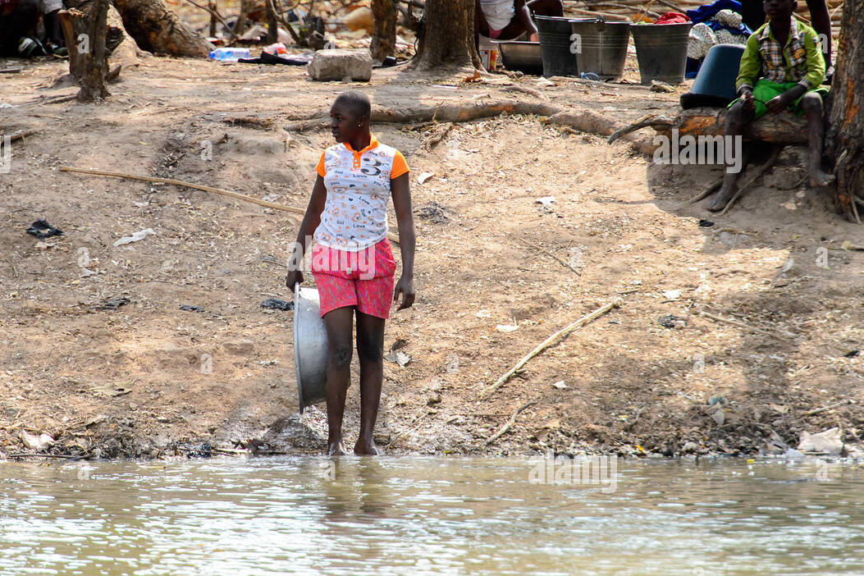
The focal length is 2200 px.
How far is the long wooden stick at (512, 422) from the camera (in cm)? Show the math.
Edge pixels: (531, 400), (487, 445)
Actual size ≈ 29.0 cm
Size in the image = sqrt((531 - 487)^2 + (445 - 400)^2) = 63 px
Distance from the camera = focal length * actual size / size in the image = 2200 * 29.0 / 63 = 1012.7 cm
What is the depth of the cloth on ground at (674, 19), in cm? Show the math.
Edge pixels: (653, 22), (690, 20)
Actual size ≈ 32.7 cm
Size in the image = sqrt((690 - 653)^2 + (22 - 20)^2) = 37 px
Distance from the camera = focal length * actual size / size in the image = 2200 * 32.7 / 37 = 1944.3 cm
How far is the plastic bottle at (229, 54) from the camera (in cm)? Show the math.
Edge pixels: (208, 54), (249, 54)
Actual size ≈ 39.9 cm
Size in the image = 249 - 208 = 41 px
Distance from the camera = focal length * actual size / size in the image = 2200 * 39.9 / 41 = 2141.0 cm
